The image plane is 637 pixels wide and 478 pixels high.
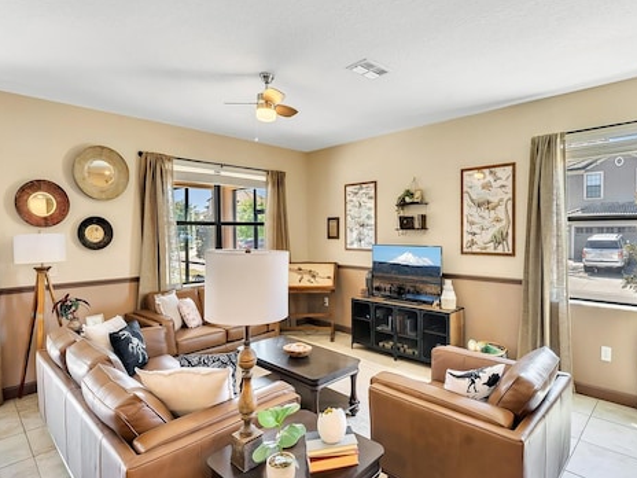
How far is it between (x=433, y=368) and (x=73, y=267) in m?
3.67

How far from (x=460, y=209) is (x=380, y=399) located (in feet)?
9.13

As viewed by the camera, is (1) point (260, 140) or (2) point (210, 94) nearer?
(2) point (210, 94)

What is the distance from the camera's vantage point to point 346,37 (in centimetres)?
242

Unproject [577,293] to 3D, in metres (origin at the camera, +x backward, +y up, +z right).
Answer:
(-3.35, -0.52, 2.49)

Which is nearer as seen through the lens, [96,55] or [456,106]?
[96,55]

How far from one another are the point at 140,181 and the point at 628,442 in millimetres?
5096

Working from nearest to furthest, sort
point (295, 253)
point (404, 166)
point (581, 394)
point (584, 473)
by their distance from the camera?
point (584, 473) → point (581, 394) → point (404, 166) → point (295, 253)

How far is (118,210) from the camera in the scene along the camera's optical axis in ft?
14.1

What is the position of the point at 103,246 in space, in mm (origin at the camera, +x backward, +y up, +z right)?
(-4164, -77, -2294)

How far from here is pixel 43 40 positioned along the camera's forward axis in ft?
8.48

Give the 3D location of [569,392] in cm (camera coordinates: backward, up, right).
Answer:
(-201, -88, 144)

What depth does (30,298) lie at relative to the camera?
12.3ft

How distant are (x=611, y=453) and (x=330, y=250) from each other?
13.2 feet

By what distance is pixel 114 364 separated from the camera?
7.52 ft

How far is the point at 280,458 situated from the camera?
1.41 metres

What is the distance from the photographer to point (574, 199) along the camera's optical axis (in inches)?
133

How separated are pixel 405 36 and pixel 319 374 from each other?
8.06ft

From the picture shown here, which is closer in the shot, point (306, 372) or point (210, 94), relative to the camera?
point (306, 372)

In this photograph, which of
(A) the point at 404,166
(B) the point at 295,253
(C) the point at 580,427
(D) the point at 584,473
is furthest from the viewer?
(B) the point at 295,253

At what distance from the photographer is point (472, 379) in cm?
193

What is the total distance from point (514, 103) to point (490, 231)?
52.2 inches

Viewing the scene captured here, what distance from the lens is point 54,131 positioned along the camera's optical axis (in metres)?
3.84
